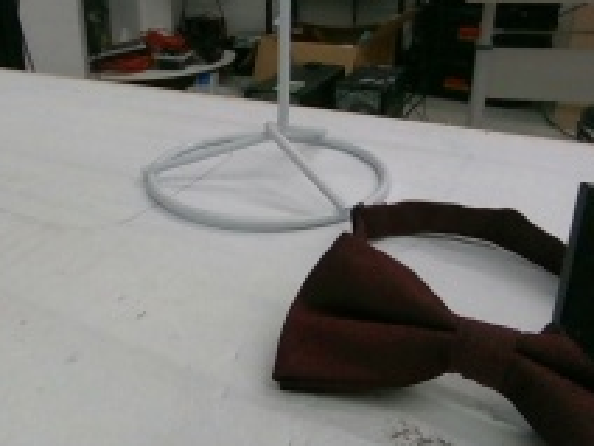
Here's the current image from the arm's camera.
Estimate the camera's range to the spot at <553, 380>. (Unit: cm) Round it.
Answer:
17 centimetres
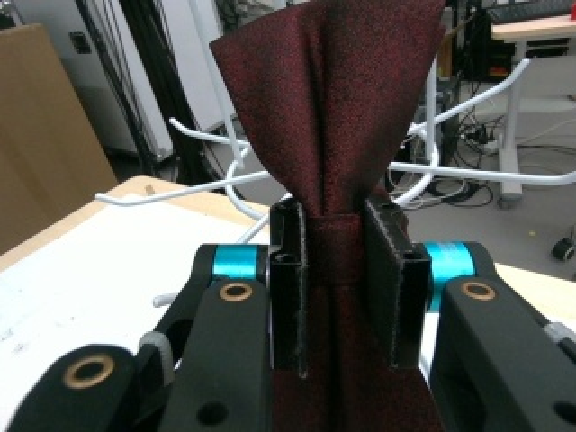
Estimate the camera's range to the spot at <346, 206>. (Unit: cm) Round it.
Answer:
10 centimetres
